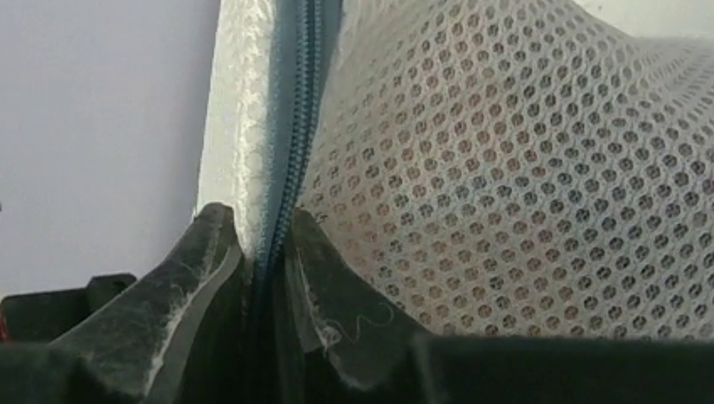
the surface at [154, 197] camera depth: 785 mm
more distant: the surface at [689, 249] or the surface at [561, 356]: the surface at [689, 249]
3D distance between the surface at [561, 356] and the surface at [342, 295]: 63 mm
distance camera to the surface at [342, 295]: 97 mm
the surface at [548, 179] distance from lens: 152 mm
the surface at [477, 133] depth from viewpoint: 152 mm
the surface at [154, 197] / the surface at [548, 179] distance: 685 mm
the surface at [347, 17] camera range: 140 mm
